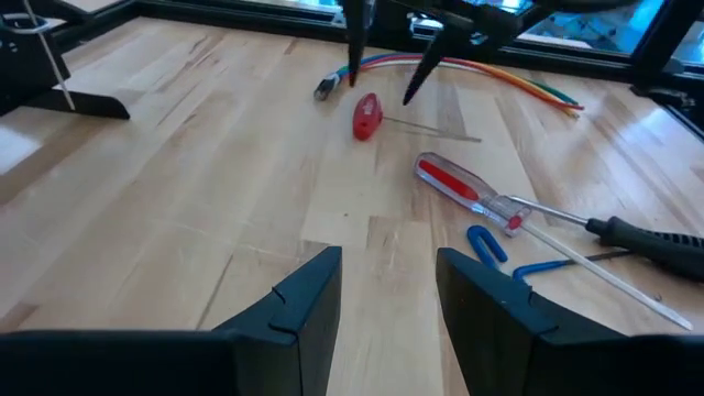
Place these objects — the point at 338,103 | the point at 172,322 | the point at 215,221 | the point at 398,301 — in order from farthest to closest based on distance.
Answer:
the point at 338,103
the point at 215,221
the point at 398,301
the point at 172,322

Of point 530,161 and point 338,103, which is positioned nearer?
point 530,161

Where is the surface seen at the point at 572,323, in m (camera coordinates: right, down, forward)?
(0.037, 0.021, 0.060)

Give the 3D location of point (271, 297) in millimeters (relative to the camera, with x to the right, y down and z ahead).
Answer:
(-17, 19, 72)

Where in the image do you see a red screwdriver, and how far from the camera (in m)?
(468, 190), 0.274 m

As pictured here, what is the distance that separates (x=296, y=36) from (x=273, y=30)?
37 millimetres

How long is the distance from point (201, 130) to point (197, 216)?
12.0 centimetres

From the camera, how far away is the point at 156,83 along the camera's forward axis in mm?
396

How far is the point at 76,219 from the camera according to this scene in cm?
23.5

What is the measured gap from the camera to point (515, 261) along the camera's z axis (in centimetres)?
24.9

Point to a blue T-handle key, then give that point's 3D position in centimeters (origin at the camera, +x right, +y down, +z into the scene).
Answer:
(497, 250), at (10.0, 3.3, 24.9)

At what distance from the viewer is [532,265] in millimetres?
244

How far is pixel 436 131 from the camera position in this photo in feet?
1.25

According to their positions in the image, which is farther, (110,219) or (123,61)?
(123,61)

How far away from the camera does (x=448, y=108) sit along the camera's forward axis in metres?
0.43

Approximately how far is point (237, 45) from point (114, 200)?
34.5 cm

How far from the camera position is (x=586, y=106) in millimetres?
475

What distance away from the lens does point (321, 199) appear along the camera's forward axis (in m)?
0.28

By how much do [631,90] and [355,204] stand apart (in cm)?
52.3
